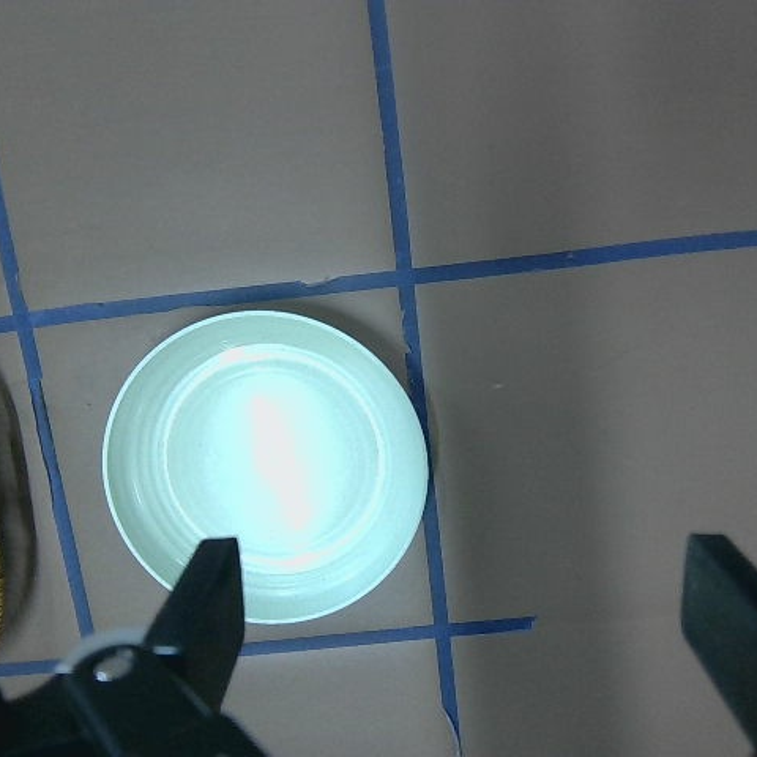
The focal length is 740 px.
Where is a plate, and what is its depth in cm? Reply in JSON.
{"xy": [261, 429], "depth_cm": 46.1}
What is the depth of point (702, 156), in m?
0.431
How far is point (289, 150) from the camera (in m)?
0.434
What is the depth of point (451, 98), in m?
0.427
